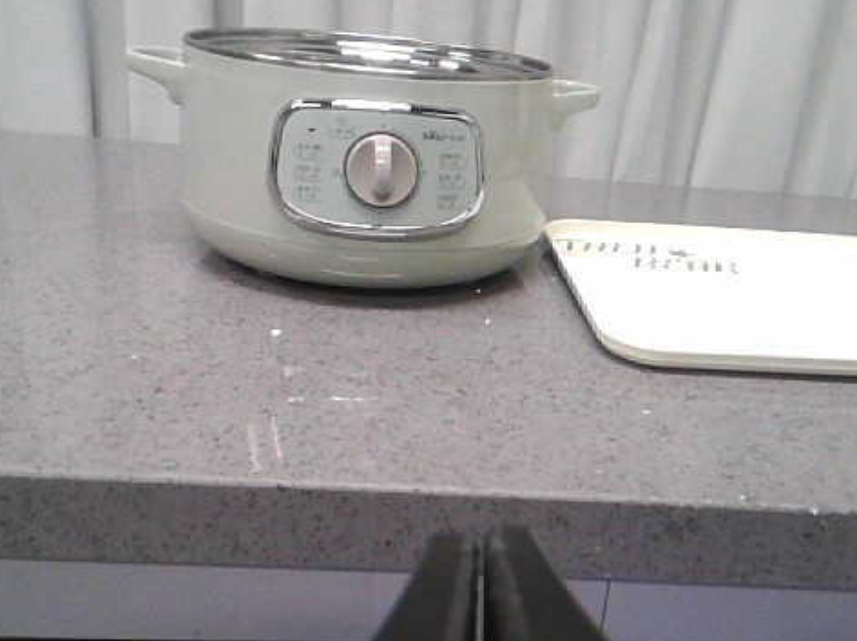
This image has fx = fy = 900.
### what sideways move puts the gripper in line with the pot? Give it in cm.
left: 5.9 cm

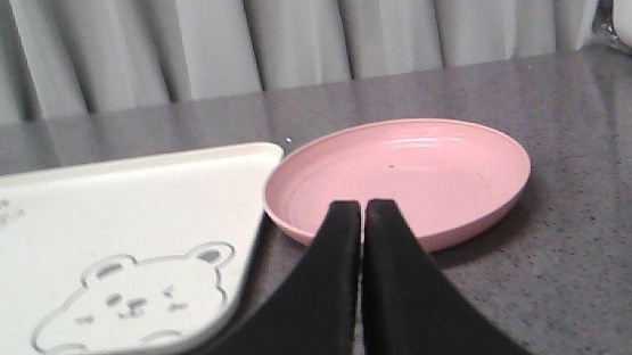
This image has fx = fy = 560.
### what sideways move puts the gripper in line with the pink plate? Give it in cm.
right: 7.5 cm

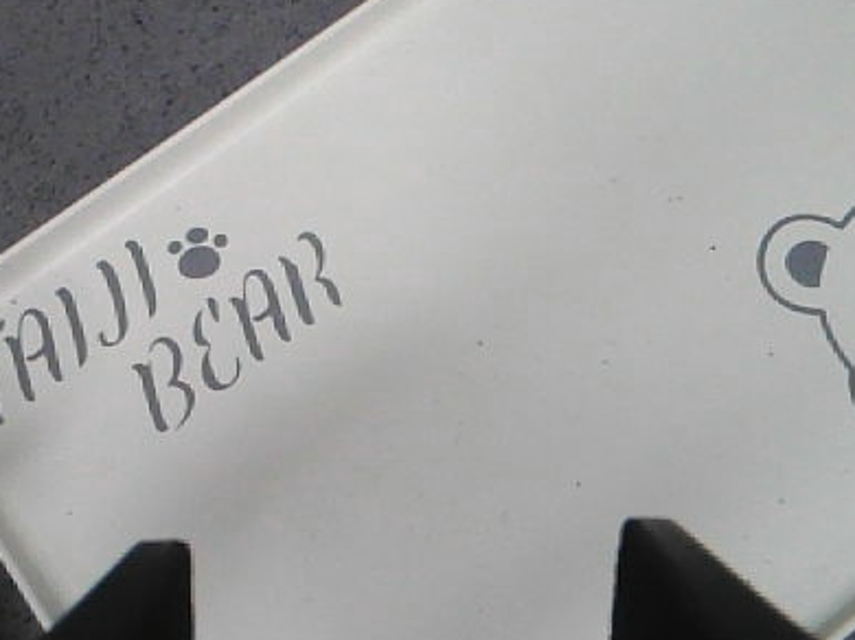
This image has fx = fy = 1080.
### what sideways move puts the gripper in line with the tray at (614, 226)? Give it in cm.
right: 8.0 cm

